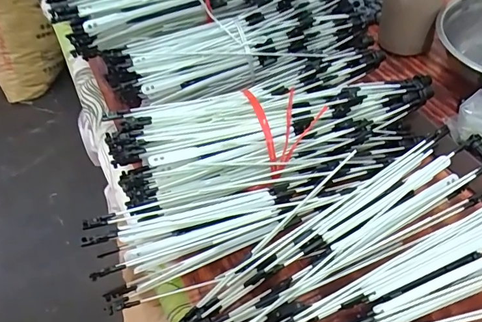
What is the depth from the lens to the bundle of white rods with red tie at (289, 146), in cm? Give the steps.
Opposite edges: (104, 140), (433, 92)
Physical size across the line of sight ≈ 34.5 cm
Size in the image = √((433 − 104)² + (140 − 92)²) = 332 px
Focal length ≈ 420 px
Distance = focal length × physical size / size in the image = 420 × 34.5 / 332 = 43.6 cm
